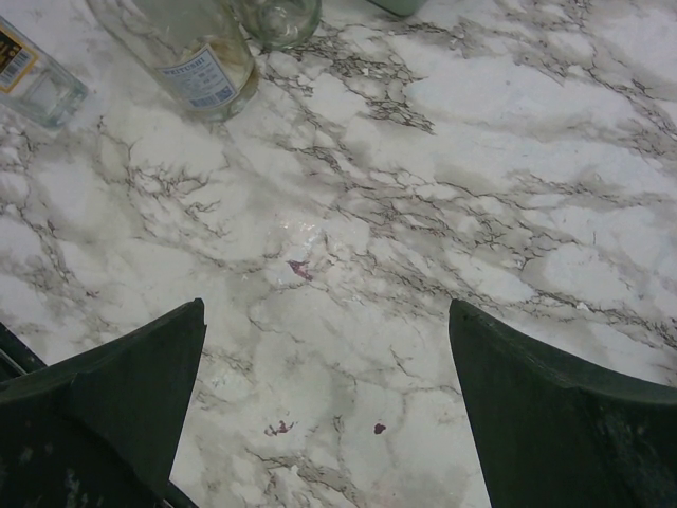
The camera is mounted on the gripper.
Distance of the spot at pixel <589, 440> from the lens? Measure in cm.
~6.4 centimetres

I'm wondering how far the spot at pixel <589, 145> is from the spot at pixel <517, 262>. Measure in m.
~0.121 metres

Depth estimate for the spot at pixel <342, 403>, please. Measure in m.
~0.337 metres

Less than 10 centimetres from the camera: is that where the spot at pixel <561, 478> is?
yes

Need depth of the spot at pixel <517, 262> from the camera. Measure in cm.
~33.9 centimetres

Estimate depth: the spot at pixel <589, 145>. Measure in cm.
~35.0 centimetres

